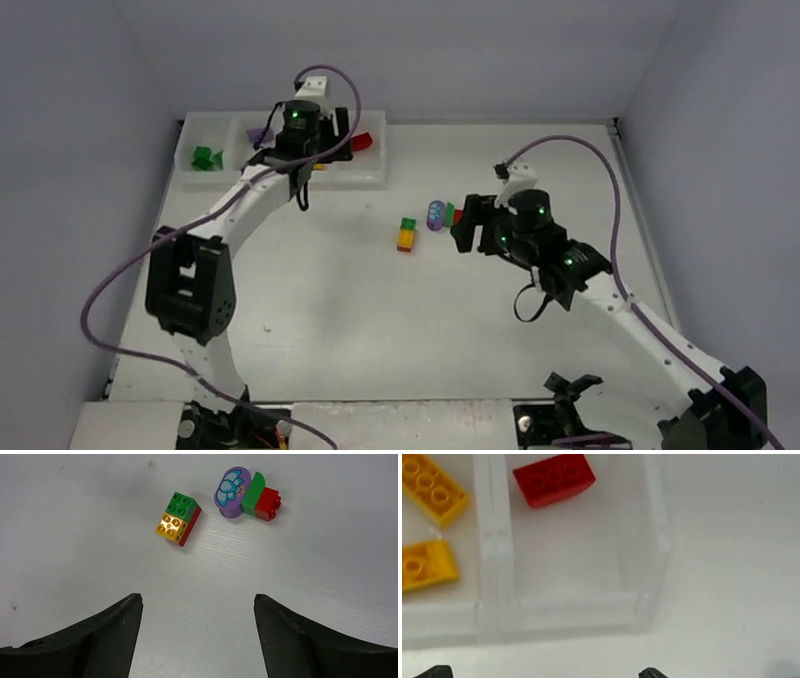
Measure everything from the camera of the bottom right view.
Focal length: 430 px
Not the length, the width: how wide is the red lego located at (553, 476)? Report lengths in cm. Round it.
4 cm
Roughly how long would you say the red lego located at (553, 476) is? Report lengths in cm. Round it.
6 cm
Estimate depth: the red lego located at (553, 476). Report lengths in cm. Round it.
35 cm
